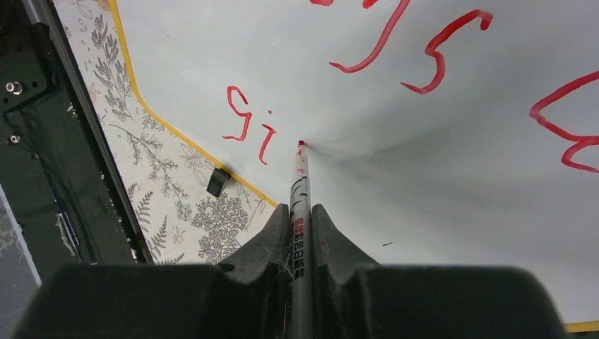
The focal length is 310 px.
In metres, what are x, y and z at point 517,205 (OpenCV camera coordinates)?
(0.101, 0.015, 0.141)

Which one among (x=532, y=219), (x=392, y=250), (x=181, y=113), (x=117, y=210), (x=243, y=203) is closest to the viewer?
(x=532, y=219)

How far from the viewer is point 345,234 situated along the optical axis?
238 mm

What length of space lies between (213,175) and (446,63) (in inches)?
7.92

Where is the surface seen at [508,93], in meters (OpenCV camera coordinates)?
(0.077, -0.030, 0.112)

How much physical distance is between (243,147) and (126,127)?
159 millimetres

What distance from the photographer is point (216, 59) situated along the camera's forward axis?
0.187 metres

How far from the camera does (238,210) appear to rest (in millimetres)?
302

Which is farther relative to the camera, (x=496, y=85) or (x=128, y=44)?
(x=128, y=44)

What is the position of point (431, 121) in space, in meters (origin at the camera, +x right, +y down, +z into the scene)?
(0.058, -0.023, 0.137)

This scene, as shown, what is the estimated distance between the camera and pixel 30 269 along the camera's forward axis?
34.1cm

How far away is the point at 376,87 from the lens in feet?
0.459

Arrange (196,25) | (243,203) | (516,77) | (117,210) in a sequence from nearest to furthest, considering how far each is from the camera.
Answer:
(516,77) → (196,25) → (243,203) → (117,210)

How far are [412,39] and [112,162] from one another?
0.321 metres

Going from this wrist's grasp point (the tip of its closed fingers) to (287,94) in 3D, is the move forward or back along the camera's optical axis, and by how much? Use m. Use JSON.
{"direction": "forward", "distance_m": 0.024}

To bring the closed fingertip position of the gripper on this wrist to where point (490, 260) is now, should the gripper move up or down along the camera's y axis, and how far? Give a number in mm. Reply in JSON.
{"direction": "down", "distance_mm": 32}

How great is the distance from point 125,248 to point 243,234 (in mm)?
134

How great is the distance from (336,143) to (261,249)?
0.341 ft

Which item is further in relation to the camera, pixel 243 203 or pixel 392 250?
pixel 243 203

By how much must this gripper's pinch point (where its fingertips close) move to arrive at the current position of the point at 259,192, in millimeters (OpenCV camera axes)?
(-37, -1, 120)

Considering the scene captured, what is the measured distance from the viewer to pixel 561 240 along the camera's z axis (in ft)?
0.465

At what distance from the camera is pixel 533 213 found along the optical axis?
0.458ft

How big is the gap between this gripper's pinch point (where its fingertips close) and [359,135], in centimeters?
5.2

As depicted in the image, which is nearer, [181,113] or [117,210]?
[181,113]

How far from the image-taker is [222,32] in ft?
0.558

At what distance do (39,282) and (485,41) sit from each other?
0.463 meters

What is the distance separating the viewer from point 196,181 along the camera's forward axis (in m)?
0.306
